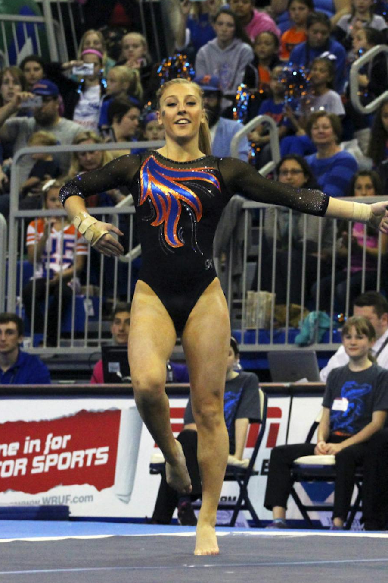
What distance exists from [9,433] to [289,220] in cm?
285

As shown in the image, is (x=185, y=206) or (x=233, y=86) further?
(x=233, y=86)

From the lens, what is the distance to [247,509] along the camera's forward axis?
16040 mm

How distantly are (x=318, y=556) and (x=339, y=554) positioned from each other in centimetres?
13

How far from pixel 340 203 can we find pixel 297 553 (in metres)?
1.43

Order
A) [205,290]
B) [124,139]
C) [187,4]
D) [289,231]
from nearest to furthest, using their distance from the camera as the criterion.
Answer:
[205,290], [289,231], [124,139], [187,4]

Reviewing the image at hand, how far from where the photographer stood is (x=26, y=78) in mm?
25524

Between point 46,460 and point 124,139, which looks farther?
point 124,139

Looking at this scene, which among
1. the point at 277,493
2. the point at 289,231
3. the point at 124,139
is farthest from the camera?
the point at 124,139

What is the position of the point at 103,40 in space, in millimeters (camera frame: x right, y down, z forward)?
(-1018, -2834, 27294)

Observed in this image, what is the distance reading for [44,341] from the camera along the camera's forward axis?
19402mm

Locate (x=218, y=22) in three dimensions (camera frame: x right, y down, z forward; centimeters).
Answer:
(26, -275, 2469)

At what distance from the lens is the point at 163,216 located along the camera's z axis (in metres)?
9.71

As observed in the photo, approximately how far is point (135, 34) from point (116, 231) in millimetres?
17187

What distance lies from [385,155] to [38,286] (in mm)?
3099

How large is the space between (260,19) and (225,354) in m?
16.6

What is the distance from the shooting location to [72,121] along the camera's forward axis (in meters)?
24.2

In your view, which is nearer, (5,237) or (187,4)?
(5,237)

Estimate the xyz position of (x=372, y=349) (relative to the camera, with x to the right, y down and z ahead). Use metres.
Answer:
(1.23, 0.40, 16.61)

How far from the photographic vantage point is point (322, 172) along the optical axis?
20023 millimetres

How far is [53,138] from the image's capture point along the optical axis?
22505 mm

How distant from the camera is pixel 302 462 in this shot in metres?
15.5

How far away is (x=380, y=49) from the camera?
22547 millimetres
